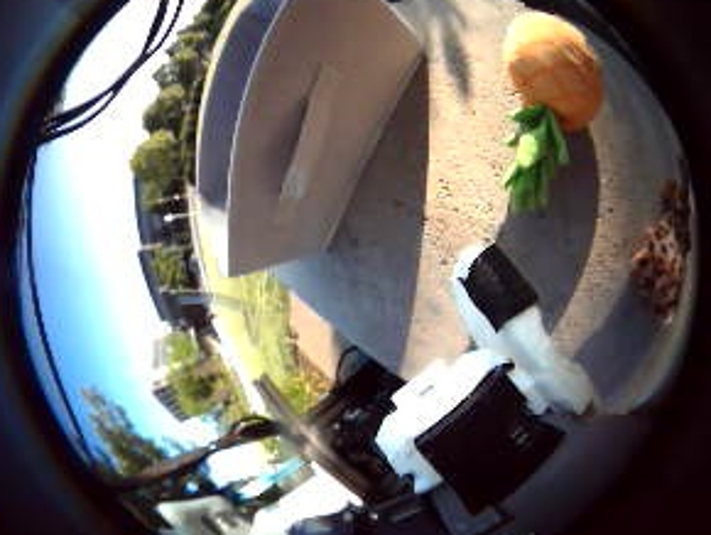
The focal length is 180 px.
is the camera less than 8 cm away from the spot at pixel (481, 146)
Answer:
no
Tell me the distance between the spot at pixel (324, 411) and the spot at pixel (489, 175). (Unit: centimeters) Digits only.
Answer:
45.1
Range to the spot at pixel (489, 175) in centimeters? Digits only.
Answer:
13.5
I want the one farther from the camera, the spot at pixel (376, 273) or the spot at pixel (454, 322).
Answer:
spot at pixel (376, 273)
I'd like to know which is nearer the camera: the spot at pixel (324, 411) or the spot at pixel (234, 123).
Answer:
spot at pixel (234, 123)
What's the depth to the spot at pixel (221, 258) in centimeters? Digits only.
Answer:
22.7
